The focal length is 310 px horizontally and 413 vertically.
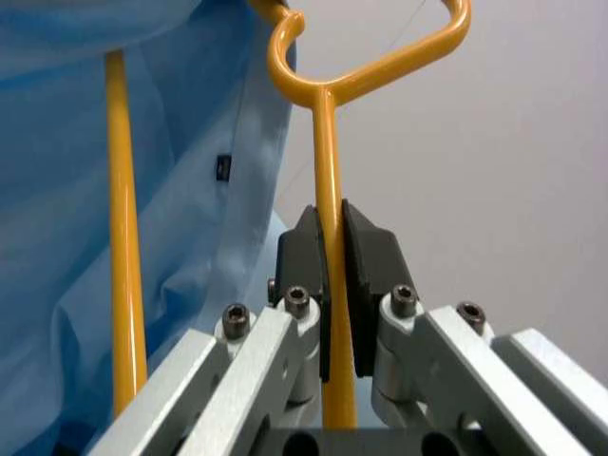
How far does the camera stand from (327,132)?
14.2 cm

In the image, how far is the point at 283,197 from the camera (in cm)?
64.5

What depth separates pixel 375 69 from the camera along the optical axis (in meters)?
0.153

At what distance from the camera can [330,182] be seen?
0.134 meters

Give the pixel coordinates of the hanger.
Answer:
[325, 151]

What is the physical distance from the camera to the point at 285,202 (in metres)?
0.644

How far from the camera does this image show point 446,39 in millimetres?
159

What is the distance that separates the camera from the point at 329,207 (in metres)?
0.130
